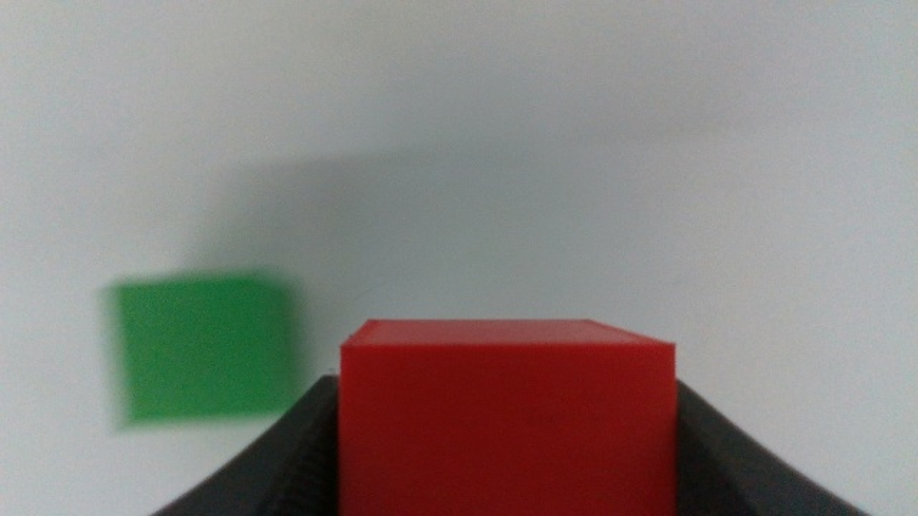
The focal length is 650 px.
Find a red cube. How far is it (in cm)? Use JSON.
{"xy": [508, 414], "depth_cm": 9.7}
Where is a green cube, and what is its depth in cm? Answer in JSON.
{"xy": [205, 327], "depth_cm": 20.4}
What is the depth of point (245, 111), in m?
0.261
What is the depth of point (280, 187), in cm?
25.8
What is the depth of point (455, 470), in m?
0.097
